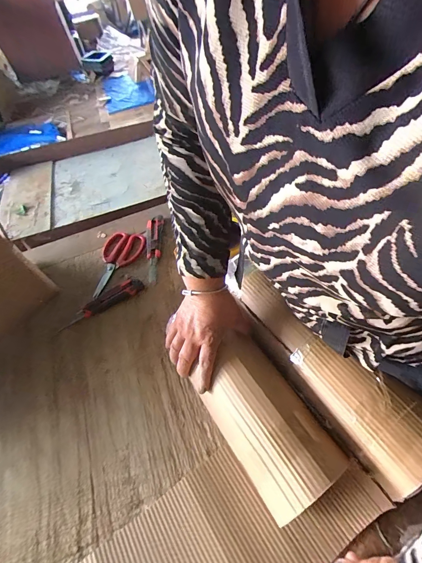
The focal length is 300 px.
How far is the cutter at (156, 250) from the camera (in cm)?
74.7
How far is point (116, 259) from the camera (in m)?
0.73
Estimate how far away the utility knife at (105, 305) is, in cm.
66.6
